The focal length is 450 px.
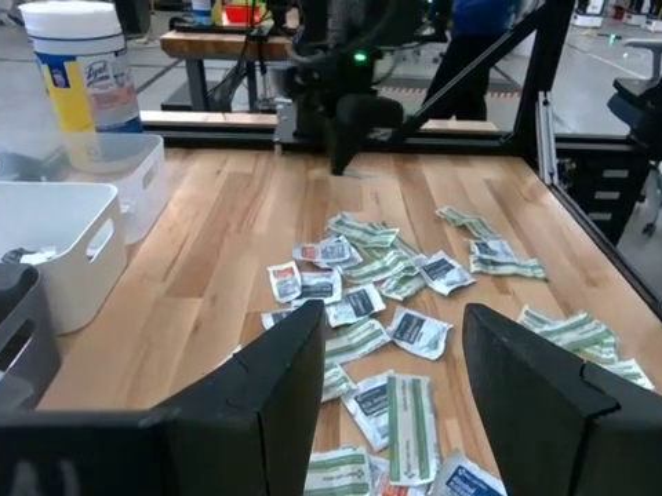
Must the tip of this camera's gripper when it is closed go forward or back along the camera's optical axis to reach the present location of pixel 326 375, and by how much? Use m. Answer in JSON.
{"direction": "forward", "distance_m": 0.247}

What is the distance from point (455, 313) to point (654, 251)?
215.2 cm

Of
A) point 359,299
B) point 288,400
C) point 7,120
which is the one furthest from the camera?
point 7,120

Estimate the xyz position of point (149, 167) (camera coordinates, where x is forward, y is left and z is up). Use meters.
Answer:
(0.520, 0.204, 0.091)

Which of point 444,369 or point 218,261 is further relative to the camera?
point 218,261

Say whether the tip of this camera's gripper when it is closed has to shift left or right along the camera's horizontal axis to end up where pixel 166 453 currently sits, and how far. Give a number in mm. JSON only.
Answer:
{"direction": "left", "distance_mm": 30}

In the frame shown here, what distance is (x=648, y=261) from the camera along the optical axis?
1.964 metres

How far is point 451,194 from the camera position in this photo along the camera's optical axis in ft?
2.055

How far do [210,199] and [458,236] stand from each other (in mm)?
328

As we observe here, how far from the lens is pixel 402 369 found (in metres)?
0.364

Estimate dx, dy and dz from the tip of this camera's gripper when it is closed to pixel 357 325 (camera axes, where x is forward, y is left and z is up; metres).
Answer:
(0.294, -0.007, -0.050)

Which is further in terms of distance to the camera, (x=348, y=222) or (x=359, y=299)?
(x=348, y=222)

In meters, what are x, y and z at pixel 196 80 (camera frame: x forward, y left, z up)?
(1.687, 0.494, 0.620)

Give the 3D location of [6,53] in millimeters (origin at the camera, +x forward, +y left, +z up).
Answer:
(4655, 3228, 1946)

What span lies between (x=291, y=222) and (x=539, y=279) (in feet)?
0.972

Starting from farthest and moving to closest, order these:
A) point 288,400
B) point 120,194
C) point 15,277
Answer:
1. point 120,194
2. point 15,277
3. point 288,400

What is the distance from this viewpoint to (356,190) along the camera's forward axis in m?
0.635

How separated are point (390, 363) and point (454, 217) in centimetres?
26.4

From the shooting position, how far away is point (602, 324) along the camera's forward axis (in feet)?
1.319

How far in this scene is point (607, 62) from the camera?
4.307 m

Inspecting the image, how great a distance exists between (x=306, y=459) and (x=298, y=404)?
1.8 centimetres

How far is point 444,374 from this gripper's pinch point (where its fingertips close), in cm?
27.5

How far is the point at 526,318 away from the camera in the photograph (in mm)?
413

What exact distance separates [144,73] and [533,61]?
3.925 m

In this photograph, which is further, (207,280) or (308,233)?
(308,233)

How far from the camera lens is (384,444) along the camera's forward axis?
0.306 meters

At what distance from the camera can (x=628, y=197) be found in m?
0.773
